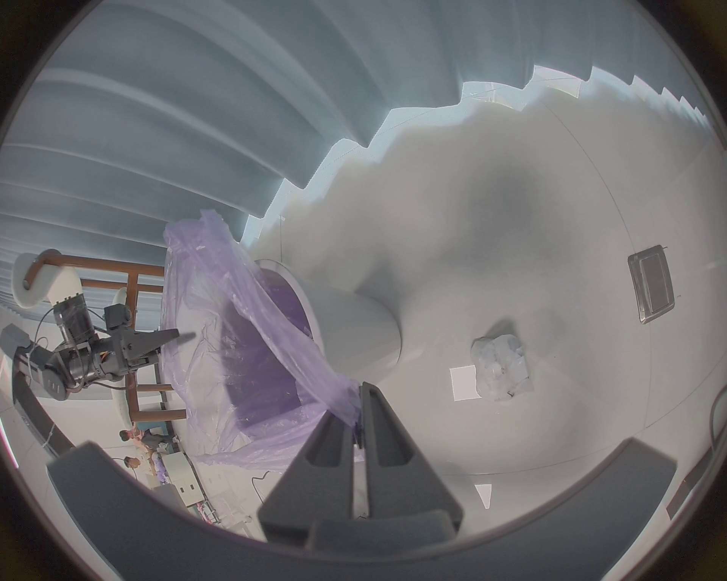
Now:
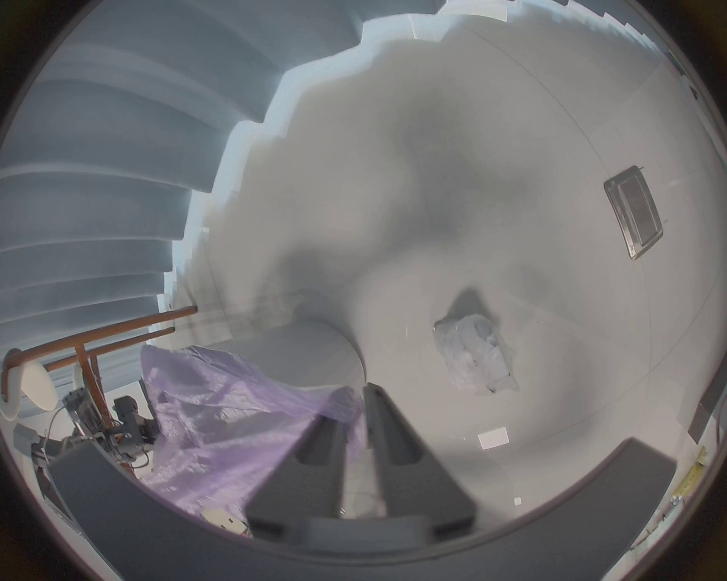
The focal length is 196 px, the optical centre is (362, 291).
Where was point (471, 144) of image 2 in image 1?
[528, 207]
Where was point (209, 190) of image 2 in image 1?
[302, 186]
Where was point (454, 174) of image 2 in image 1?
[511, 228]
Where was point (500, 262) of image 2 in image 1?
[533, 301]
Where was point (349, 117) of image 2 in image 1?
[438, 163]
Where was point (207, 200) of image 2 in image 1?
[293, 194]
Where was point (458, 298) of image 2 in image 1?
[496, 323]
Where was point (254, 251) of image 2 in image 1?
[331, 248]
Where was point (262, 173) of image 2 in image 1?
[354, 186]
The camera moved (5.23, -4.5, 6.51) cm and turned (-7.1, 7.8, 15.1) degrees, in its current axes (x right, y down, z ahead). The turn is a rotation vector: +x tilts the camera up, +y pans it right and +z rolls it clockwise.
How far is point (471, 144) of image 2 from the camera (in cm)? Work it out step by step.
In image 1: (528, 207)
Lens distortion: too large to triangulate
Depth ≈ 19.4 cm
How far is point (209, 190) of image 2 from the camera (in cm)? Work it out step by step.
In image 1: (302, 186)
Lens distortion: too large to triangulate
Depth ≈ 36.4 cm
